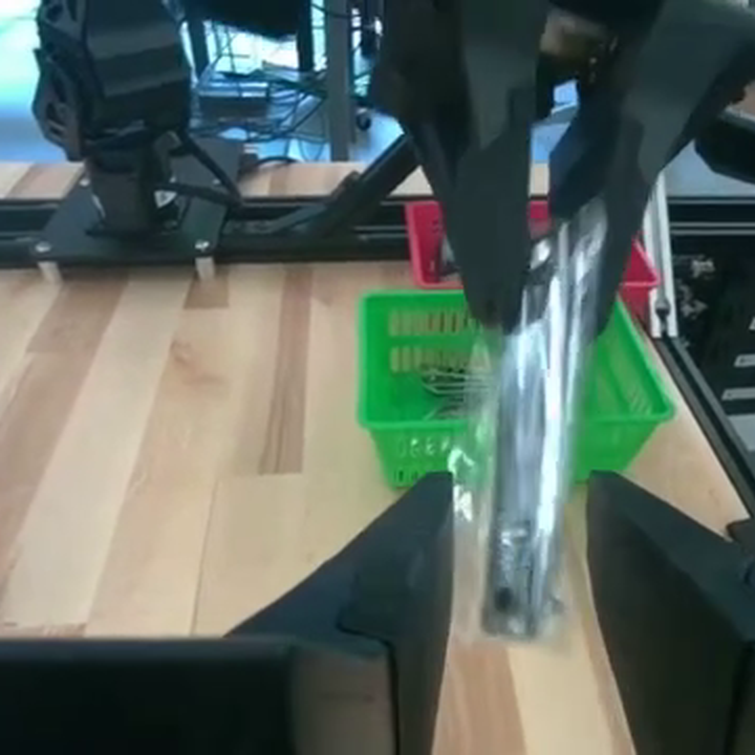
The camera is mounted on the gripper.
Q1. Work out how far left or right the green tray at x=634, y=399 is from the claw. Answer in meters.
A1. right 0.077

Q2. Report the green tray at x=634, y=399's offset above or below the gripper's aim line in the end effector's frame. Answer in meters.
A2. down 0.076

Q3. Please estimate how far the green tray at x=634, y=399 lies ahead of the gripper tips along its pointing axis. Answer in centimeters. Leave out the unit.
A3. 24.0

